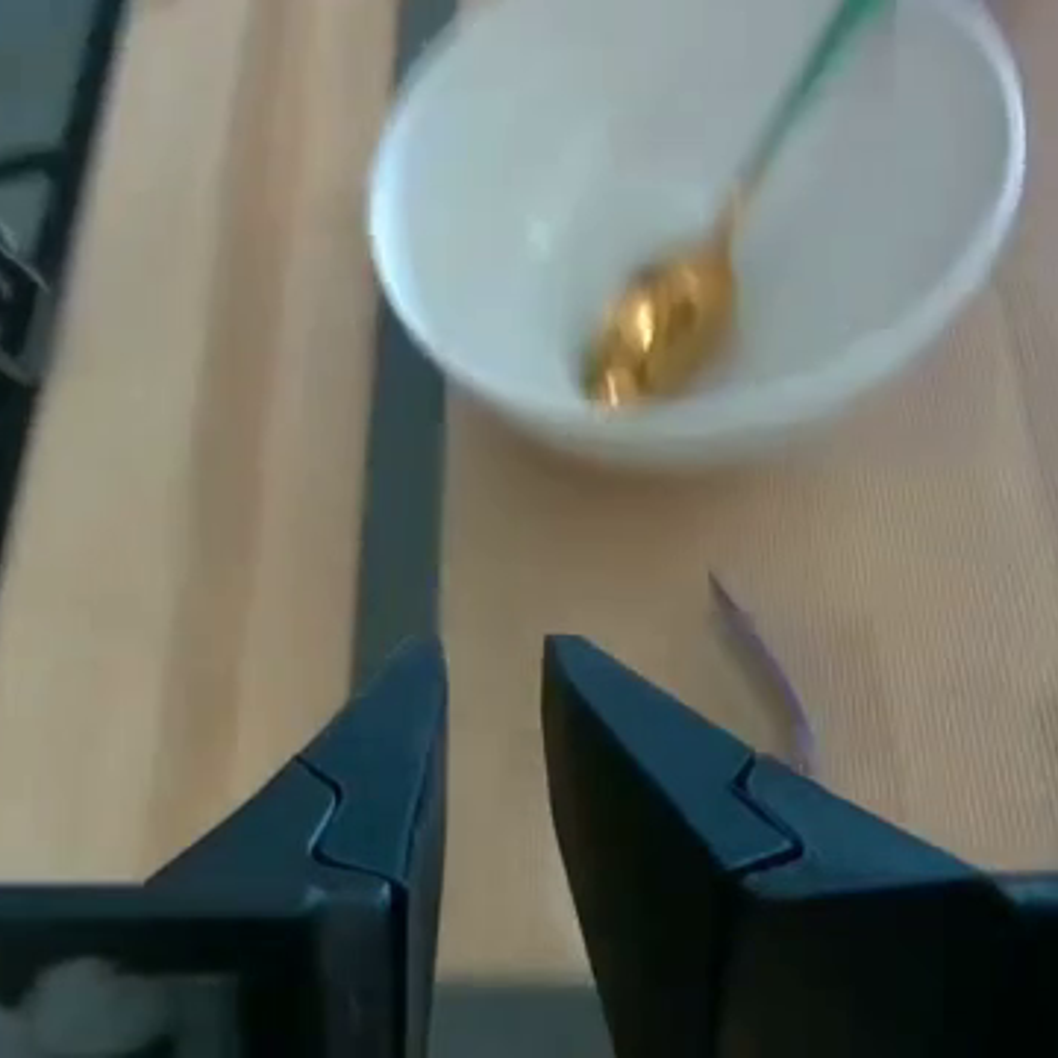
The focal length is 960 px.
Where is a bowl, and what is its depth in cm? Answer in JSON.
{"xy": [692, 207], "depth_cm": 29.0}
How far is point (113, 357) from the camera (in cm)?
35.4
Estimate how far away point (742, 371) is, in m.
0.267
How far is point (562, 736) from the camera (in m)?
0.097
